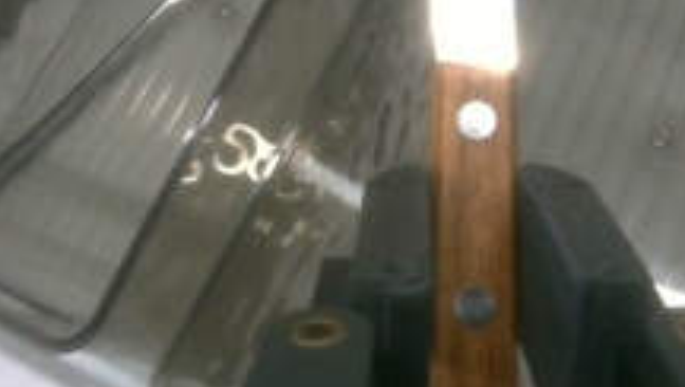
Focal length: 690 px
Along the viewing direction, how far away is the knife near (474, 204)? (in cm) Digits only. 8.4
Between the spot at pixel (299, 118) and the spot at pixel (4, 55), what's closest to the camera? spot at pixel (299, 118)
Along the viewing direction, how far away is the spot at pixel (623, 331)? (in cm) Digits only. 6.8
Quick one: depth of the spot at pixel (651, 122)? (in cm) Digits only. 21.5
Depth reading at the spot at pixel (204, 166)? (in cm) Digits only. 18.1
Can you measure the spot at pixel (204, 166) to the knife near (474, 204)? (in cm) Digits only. 11.0
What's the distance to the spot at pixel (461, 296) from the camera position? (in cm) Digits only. 8.2
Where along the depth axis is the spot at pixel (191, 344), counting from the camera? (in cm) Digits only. 20.2
